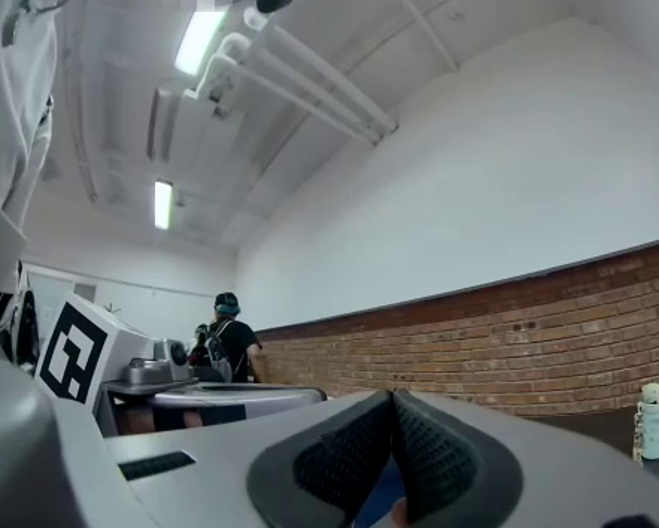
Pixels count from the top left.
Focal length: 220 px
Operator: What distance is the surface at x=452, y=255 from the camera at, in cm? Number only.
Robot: 113.1
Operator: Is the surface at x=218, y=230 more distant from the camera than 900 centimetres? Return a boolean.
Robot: false
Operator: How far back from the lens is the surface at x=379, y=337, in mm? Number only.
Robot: 1633
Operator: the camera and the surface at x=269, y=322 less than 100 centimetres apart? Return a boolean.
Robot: false
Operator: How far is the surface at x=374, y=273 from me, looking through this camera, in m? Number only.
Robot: 1.599
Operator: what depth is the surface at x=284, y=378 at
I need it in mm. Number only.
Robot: 2769
